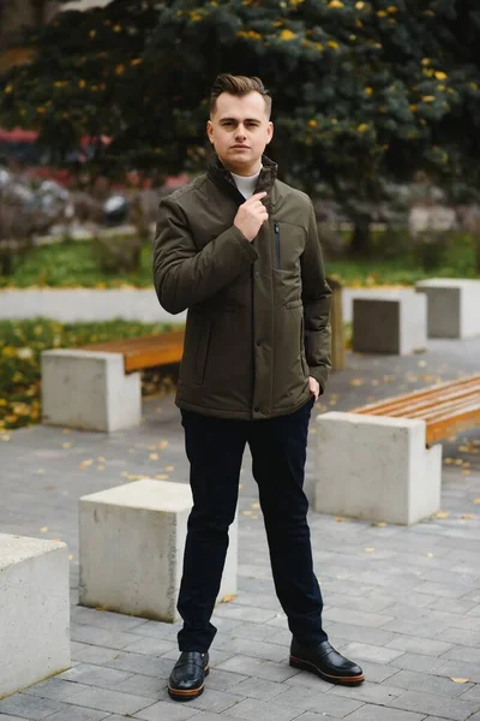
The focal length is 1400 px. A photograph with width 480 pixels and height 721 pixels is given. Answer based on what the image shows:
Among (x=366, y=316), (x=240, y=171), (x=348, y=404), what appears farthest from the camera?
(x=366, y=316)

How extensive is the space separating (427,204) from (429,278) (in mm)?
6373

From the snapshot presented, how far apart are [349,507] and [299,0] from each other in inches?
166

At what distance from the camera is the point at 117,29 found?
1155cm

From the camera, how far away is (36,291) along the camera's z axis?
1858 centimetres

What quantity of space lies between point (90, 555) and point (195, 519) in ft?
4.05

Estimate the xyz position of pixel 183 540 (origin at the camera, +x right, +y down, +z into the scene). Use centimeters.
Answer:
(-24, 75, 588)

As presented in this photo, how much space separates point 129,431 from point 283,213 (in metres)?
5.63

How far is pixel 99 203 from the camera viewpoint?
25906 mm

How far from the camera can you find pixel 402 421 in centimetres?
761

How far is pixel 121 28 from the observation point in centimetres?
1160

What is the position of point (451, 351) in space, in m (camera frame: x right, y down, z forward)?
(2.18, -0.09, 14.45)

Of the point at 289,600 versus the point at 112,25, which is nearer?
the point at 289,600

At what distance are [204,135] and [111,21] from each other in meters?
1.38

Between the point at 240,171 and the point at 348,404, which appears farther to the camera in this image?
the point at 348,404

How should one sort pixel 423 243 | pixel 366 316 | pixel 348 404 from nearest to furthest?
1. pixel 348 404
2. pixel 366 316
3. pixel 423 243

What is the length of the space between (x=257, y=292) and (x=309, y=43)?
18.4ft

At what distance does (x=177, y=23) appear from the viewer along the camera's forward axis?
33.1 ft

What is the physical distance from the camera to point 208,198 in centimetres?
477

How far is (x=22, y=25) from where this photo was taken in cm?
1234

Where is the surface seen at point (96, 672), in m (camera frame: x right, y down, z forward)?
(-0.53, 1.16, 5.22)

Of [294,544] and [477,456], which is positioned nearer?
[294,544]

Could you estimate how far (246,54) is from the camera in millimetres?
10461
